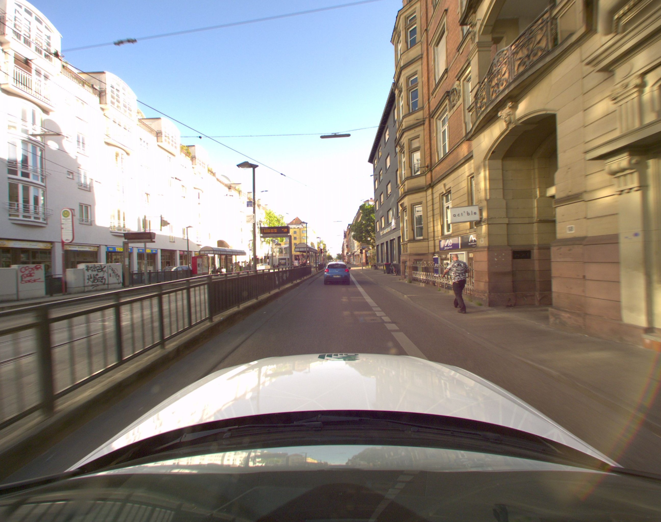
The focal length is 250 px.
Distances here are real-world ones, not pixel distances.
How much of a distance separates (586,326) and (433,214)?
1006 centimetres

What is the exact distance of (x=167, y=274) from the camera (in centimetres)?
1868

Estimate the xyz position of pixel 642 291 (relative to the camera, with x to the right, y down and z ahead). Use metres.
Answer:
(4.73, 0.49, 3.81)

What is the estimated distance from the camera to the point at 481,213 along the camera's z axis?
7.92m

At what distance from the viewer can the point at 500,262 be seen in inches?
300

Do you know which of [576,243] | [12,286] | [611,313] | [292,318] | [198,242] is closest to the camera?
[611,313]

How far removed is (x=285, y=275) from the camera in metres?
12.2

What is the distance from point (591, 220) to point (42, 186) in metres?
27.8

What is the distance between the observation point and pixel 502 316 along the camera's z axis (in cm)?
663

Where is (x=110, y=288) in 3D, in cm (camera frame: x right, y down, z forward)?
(-1178, 150, 1294)

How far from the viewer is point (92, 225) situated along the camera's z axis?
2021cm

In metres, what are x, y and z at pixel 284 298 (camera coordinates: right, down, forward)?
(-2.02, 1.54, 9.96)

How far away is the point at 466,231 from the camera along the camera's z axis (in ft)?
34.5

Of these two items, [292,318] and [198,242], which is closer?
[292,318]

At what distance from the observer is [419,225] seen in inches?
595

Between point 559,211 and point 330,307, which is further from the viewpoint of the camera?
point 330,307

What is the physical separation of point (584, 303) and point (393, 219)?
18875 millimetres

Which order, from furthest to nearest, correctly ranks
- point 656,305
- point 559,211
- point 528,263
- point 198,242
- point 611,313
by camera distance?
1. point 198,242
2. point 528,263
3. point 559,211
4. point 611,313
5. point 656,305

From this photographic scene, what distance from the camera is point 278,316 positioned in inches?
276

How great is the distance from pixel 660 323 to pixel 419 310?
15.7ft

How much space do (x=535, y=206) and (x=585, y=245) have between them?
376cm

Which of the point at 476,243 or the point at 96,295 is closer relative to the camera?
the point at 476,243

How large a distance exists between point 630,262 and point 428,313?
4.26m
